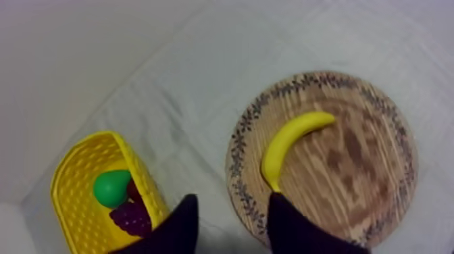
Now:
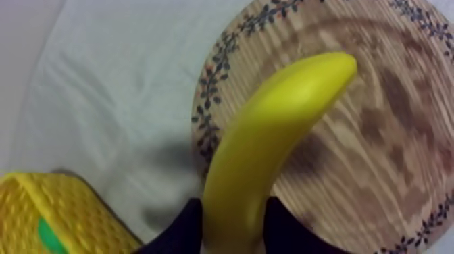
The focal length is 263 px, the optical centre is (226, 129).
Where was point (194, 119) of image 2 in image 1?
[233, 136]
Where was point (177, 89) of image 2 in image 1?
[226, 118]
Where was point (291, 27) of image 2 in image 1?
[299, 98]
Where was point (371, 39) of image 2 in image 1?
[343, 111]
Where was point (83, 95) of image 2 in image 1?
[162, 106]
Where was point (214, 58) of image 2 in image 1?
[253, 105]
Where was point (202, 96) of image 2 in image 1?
[241, 124]
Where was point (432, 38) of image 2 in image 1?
[382, 115]
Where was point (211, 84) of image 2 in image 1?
[248, 119]
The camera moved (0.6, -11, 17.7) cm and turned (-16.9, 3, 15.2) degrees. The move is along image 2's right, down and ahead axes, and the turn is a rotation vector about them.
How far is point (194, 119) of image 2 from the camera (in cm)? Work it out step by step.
Same point in image 1: (233, 136)
Lens distortion: small
Corrected for the turn = (233, 136) rotated by (16.9, -3, -15.2) degrees = (210, 57)
Disparity in y = 57 − 119 = -62 px
Pixels from centre = 57 − 129 = -72 px
Depth = (focal length × move down − pixels from centre × move ahead) / disparity = (263 × (-11) − (-72) × 17.7) / (-62) = (-2893 − (-1274.4)) / (-62) = -1618.6 / (-62) = 26.1 cm
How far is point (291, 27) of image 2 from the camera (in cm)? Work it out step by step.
Same point in image 1: (299, 98)
Lens distortion: too large to triangulate
Estimated depth ≈ 24.1 cm
